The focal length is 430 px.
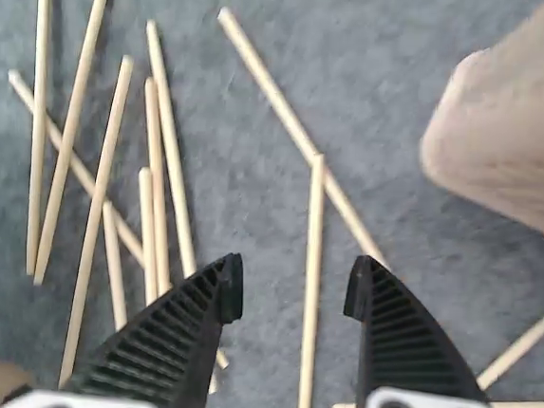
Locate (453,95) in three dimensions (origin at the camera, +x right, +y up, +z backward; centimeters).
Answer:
(9.1, 5.5, -21.4)

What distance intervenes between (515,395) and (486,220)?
0.089 meters

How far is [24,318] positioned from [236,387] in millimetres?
121

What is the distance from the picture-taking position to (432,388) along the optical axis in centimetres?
8.2

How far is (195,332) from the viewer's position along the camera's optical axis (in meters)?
0.099

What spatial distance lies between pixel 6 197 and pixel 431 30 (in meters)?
0.245

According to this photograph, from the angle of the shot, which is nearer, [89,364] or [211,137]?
[89,364]

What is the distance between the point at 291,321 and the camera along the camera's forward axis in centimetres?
22.5

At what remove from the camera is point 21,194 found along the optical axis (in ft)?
0.776

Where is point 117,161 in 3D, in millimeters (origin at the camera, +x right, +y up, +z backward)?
(-84, 23, -233)

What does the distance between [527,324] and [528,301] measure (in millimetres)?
12

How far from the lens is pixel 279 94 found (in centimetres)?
22.6

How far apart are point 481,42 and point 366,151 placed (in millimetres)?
82

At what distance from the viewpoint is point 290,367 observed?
22.5 centimetres

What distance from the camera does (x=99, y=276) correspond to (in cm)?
23.3

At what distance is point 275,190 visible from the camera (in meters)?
0.226

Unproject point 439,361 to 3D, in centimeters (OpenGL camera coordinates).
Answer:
(3.4, -3.2, -8.8)

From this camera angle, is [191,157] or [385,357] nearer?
[385,357]

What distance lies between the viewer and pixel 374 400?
7.6 cm

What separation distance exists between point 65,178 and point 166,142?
0.058 m

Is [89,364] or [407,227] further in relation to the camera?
[407,227]
